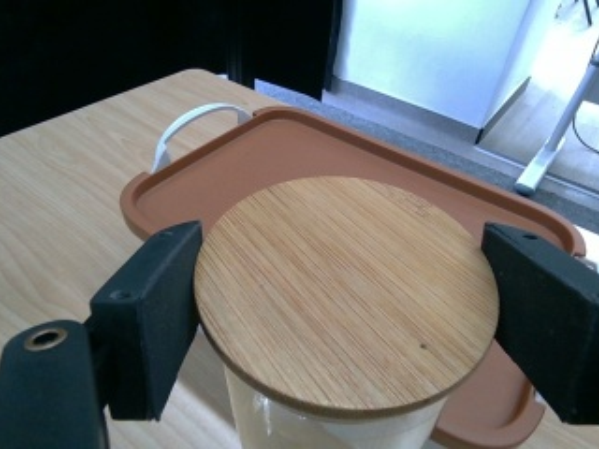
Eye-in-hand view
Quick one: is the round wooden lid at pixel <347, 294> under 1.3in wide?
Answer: No
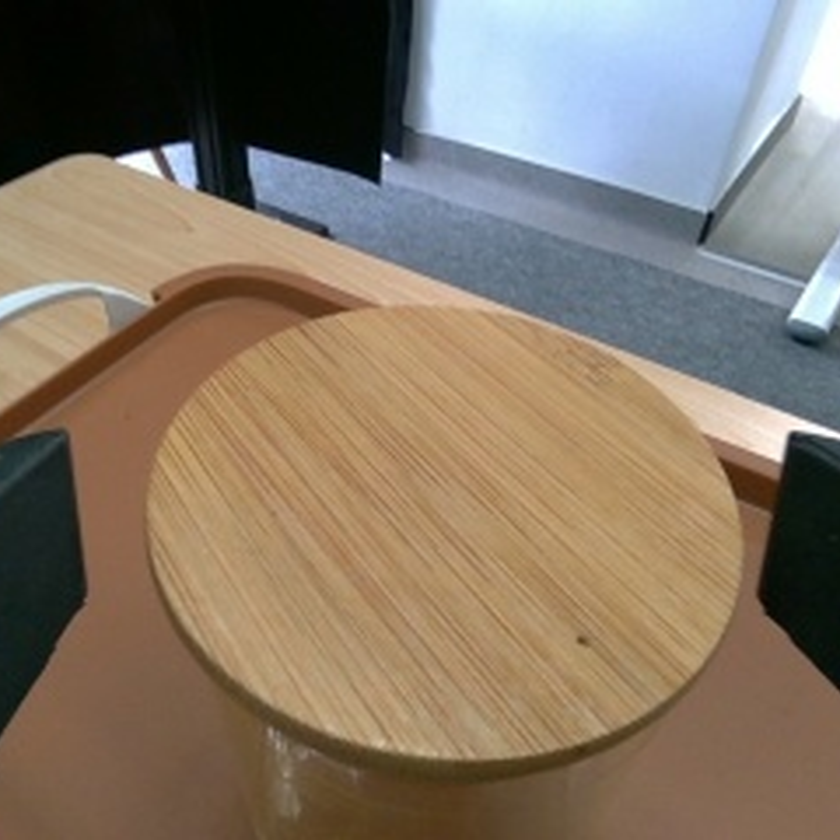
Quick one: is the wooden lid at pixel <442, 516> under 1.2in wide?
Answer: No
